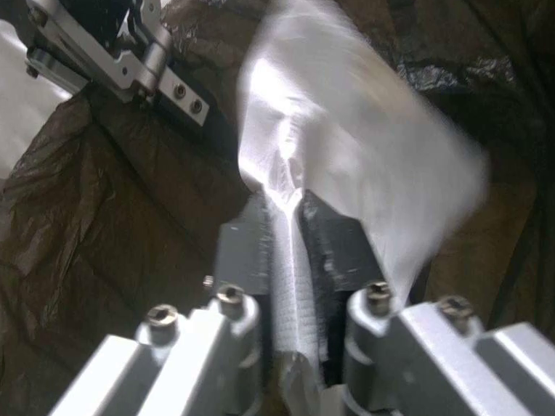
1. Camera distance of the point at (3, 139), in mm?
366 mm.
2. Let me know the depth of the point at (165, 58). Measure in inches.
7.5 in.
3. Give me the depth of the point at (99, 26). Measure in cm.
16.8 cm.
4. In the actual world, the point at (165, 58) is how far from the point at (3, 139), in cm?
29.7 cm.
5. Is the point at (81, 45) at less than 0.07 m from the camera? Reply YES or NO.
NO.
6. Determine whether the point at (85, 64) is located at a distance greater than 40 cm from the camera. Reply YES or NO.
NO.
